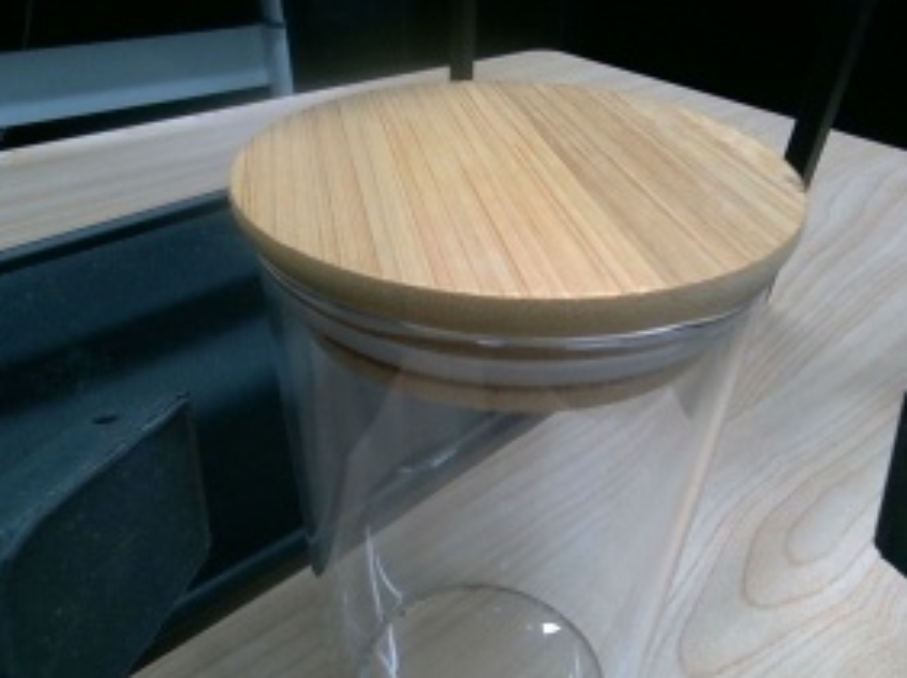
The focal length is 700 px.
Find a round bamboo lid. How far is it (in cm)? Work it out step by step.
Location: (480, 207)
Edges: (231, 194), (800, 226)
Span in the image = sqrt((800 - 231)^2 + (226 - 194)^2) = 570 px
Physical span: about 6.0 cm
Depth = focal length * physical span / span in the image = 700 * 6.0 / 570 = 7.4 cm
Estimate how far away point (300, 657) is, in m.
0.168
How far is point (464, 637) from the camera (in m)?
0.098
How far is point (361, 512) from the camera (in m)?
0.090
